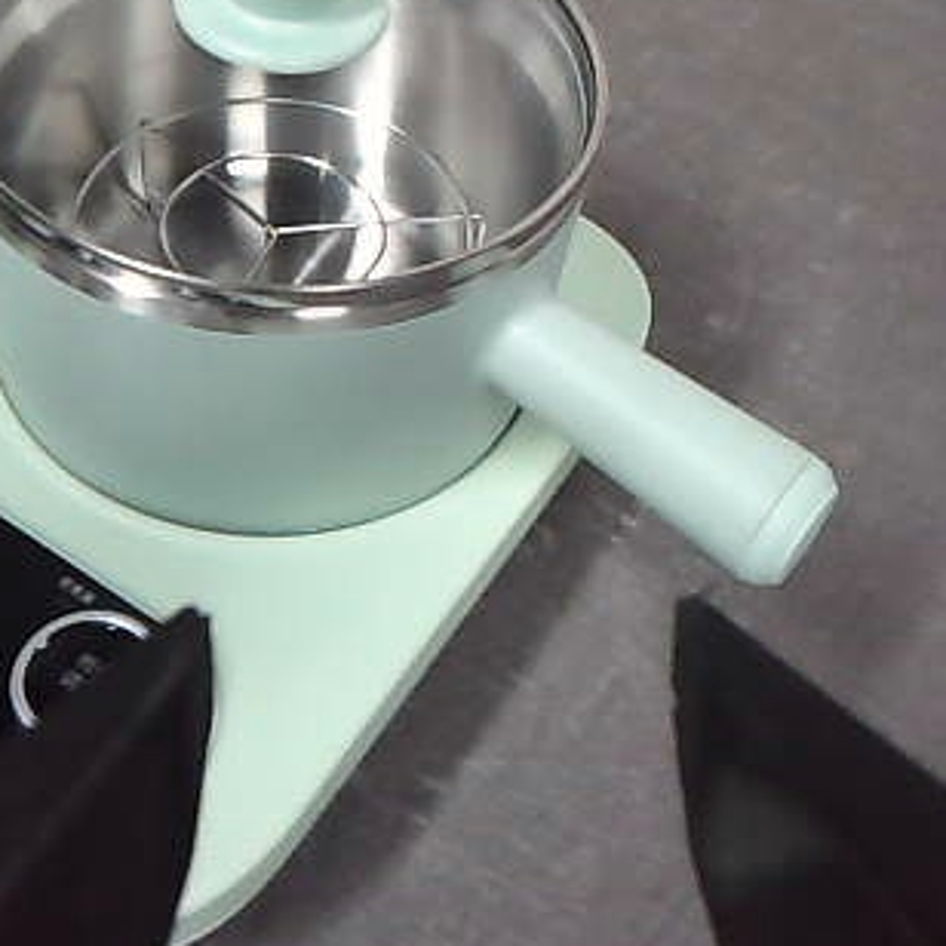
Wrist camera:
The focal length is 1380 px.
The side handle @ (658, 434) is roughly 0.029m across.
Relative to the camera, the side handle @ (658, 434) sits at a depth of 0.307m.
Straight-line distance, the steel rack @ (281, 204) to the side handle @ (658, 434): 0.127m.
From the viewpoint of this photo, the steel rack @ (281, 204) is 0.375m away.
